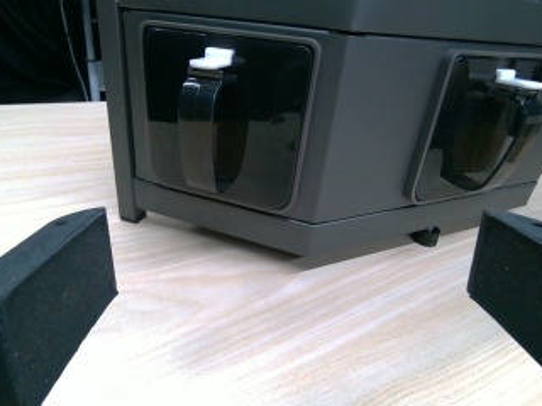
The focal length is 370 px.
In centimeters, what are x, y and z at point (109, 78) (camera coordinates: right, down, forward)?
(-9.2, -7.1, 20.5)

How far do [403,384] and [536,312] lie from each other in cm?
10.1

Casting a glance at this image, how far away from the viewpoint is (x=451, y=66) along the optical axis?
0.189m

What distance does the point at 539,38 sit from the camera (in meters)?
0.212

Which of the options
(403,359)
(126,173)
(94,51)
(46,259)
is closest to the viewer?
(46,259)

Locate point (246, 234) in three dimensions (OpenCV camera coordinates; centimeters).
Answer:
(-1.5, 1.9, 22.2)

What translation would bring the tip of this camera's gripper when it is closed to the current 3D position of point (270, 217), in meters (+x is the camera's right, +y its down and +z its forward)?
(-0.006, 0.000, 0.097)

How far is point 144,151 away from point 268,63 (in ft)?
0.311

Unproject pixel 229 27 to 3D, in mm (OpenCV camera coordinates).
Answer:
(-20, -83, 173)

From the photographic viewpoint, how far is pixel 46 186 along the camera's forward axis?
0.282 metres

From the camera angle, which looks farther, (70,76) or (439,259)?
(70,76)

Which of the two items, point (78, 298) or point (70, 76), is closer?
point (78, 298)

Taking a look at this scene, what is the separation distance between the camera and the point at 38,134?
1.233ft

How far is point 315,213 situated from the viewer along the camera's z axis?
201 mm

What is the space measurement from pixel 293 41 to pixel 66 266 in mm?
134

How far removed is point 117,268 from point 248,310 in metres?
0.081

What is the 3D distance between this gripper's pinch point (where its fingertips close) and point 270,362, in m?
0.082

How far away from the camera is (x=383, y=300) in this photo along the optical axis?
21.0 centimetres

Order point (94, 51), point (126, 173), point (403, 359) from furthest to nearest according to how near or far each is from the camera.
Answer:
point (94, 51), point (126, 173), point (403, 359)

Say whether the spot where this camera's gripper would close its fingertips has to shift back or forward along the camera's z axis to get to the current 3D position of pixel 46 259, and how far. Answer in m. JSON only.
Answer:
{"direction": "back", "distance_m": 0.044}

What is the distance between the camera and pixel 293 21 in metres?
0.164

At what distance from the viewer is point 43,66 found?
187.8 centimetres

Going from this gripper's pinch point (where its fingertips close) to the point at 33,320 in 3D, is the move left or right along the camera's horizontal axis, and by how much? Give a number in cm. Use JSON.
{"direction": "left", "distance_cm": 5.0}

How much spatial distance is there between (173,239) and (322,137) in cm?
12.0

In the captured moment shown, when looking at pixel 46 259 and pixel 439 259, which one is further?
pixel 439 259

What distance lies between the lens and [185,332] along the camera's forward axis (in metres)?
0.175
